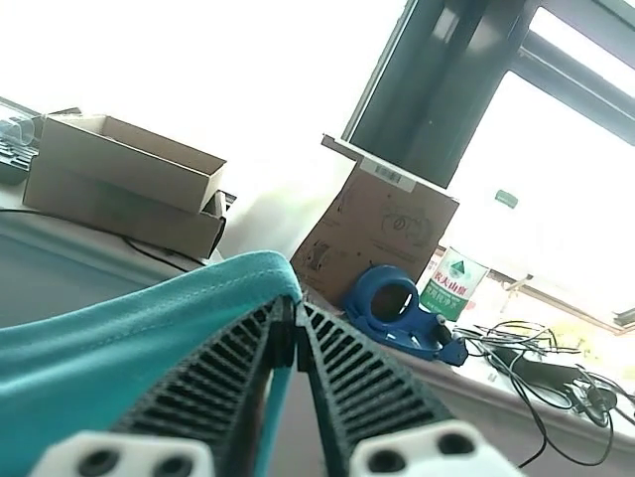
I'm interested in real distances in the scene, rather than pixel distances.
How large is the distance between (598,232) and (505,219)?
0.487 m

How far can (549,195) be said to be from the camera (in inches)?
35.81

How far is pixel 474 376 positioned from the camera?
23.01 inches

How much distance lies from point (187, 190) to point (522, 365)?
20.29 inches

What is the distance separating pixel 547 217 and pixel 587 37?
0.371 m

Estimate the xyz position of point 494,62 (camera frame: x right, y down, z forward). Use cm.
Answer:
(26.2, -27.9, 71.0)

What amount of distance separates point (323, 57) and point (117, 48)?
13.29 inches

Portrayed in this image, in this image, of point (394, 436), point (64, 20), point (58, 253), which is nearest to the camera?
point (394, 436)

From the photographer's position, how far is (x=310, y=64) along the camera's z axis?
76.3 centimetres

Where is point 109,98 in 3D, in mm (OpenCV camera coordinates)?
(-368, -235, 755)

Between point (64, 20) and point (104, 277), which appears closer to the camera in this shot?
point (104, 277)

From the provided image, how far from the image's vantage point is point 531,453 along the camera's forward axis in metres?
0.620

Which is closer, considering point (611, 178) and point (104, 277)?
point (104, 277)

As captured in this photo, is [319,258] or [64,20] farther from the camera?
[64,20]

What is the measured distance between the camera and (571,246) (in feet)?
3.241

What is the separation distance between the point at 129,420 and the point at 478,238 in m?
0.605

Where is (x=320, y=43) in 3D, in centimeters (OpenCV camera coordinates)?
(-1.3, -32.8, 75.3)

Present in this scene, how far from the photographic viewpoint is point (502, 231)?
0.624 metres

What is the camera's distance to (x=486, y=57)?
2.317 ft

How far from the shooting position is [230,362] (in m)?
0.102

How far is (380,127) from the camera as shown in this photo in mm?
739

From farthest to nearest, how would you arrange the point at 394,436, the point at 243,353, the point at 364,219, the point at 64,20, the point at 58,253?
the point at 64,20 → the point at 364,219 → the point at 58,253 → the point at 243,353 → the point at 394,436

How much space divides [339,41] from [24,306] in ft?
1.963
